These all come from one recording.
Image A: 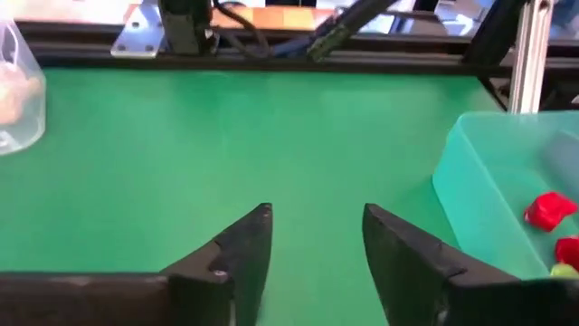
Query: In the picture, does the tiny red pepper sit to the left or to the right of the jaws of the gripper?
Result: right
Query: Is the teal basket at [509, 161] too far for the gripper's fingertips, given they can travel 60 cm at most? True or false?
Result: False.
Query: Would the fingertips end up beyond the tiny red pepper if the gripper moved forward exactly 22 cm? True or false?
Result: True.
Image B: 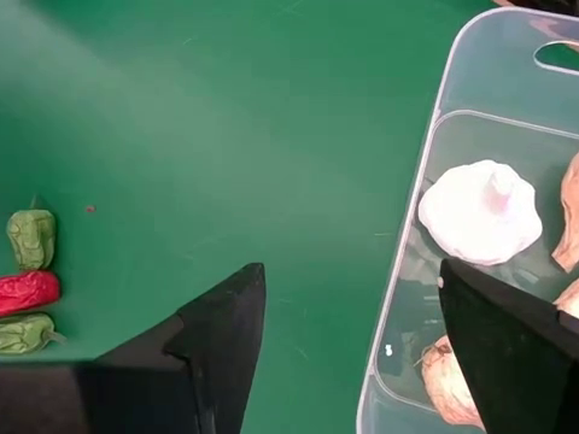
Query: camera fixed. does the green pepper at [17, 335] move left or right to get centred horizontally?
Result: right
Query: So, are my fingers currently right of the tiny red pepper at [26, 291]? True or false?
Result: True.
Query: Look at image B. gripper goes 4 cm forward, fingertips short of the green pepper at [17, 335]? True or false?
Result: True.
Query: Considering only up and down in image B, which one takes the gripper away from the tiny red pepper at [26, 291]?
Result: up
